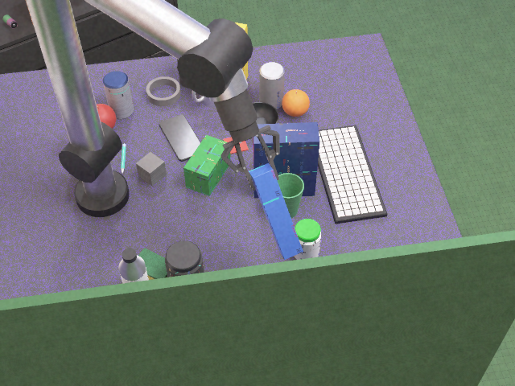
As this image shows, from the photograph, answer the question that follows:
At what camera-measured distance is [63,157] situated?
169.1 cm

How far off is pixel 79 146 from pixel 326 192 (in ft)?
2.003

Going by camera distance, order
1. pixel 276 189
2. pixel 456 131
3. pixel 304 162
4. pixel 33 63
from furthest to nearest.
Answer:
1. pixel 456 131
2. pixel 33 63
3. pixel 304 162
4. pixel 276 189

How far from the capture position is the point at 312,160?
1753mm

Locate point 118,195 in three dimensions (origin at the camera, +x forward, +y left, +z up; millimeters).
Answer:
(1821, 339, -5)

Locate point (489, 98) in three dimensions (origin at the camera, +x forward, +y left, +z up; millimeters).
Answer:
(3307, -1029, 419)

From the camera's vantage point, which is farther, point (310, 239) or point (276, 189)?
point (310, 239)

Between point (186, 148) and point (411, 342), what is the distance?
2.513 feet

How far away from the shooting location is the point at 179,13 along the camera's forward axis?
1332 millimetres

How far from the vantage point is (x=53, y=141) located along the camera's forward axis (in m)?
1.976

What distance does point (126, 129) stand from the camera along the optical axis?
2002 mm

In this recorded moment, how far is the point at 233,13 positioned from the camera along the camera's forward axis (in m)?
3.678

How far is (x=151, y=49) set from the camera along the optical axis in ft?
9.287

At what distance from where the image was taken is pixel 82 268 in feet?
5.684

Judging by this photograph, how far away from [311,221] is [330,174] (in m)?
0.231

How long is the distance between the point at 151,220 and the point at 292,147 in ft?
1.288

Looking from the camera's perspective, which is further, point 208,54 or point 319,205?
point 319,205
